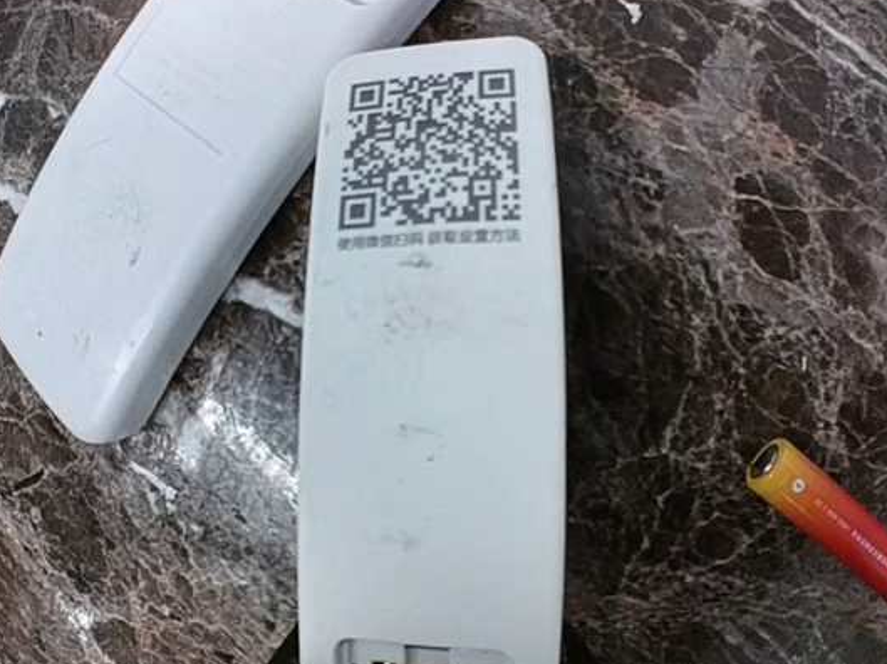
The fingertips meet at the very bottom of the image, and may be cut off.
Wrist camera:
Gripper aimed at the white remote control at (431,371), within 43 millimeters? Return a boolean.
False
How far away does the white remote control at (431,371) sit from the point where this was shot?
I'd say 72 millimeters.
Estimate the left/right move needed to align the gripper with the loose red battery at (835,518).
For the loose red battery at (835,518): 67 millimeters to the right.
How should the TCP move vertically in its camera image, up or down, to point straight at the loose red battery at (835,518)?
Move up in the image.
